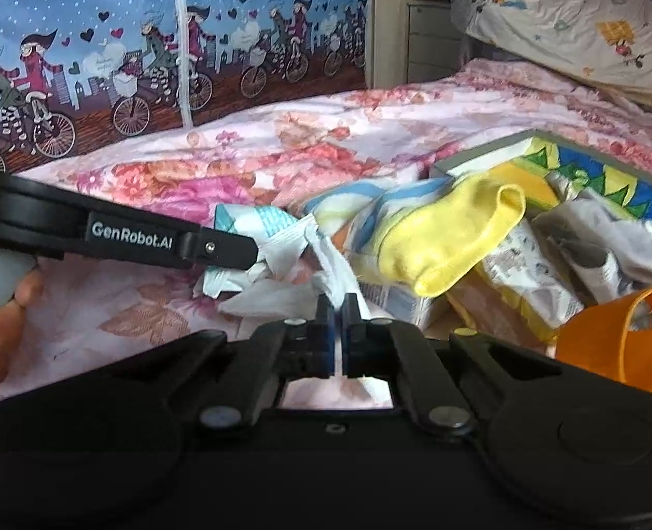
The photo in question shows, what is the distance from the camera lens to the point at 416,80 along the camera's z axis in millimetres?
1464

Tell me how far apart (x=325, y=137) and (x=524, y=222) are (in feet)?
1.051

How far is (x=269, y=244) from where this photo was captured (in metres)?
0.188

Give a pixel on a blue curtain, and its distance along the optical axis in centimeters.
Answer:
[133, 3], 59.0 centimeters

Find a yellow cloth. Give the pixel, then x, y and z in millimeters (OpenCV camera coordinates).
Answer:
(449, 237), at (66, -14, 199)

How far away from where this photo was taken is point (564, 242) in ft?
0.680

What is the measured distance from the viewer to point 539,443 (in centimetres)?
4.8

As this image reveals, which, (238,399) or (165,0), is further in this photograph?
(165,0)

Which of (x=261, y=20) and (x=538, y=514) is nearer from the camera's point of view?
(x=538, y=514)

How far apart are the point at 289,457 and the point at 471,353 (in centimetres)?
4.6

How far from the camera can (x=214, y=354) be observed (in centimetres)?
8.4

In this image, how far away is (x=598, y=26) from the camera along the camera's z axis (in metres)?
0.709

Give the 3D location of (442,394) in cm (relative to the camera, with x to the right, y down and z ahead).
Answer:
(2.0, 2.4, 6.5)

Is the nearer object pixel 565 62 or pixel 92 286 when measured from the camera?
pixel 92 286

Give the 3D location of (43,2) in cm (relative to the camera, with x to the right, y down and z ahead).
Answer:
(-55.0, -46.9, 45.0)

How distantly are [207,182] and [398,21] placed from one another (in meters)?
1.368

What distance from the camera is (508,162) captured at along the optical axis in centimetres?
43.6

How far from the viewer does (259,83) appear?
0.959 meters

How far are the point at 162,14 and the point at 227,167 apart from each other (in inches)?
23.07
